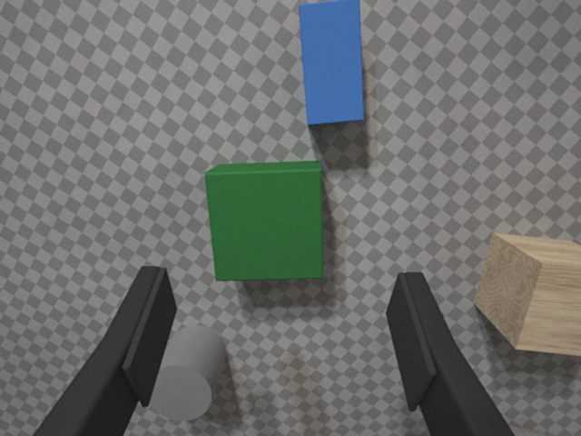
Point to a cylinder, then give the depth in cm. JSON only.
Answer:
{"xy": [189, 373], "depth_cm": 19.9}

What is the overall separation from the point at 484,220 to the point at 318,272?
0.344 ft

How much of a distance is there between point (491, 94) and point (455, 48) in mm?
31

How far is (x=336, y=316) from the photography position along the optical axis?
230mm

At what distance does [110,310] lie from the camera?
23.4 centimetres

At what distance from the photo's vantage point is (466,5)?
18.0 cm

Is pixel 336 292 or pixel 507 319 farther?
pixel 336 292

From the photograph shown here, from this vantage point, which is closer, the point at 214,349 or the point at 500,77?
the point at 500,77

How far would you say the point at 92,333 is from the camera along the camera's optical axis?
0.785 feet

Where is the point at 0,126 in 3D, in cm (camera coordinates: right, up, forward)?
(-16.4, 5.2, 20.4)

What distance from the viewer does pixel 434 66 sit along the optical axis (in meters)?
0.188

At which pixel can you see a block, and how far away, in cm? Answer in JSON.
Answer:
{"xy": [266, 220], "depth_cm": 17.8}

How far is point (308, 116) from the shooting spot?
0.171 meters

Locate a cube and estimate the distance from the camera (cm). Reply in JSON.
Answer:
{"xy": [533, 292], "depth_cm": 17.2}

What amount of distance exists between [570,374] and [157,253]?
0.277 metres

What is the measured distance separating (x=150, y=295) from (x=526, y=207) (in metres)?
0.204

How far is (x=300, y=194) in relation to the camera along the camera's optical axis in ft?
0.571

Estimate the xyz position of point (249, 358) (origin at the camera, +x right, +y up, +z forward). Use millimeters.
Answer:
(-27, -93, 241)

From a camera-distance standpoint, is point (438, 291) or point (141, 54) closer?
point (141, 54)

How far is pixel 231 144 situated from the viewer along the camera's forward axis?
0.665 ft
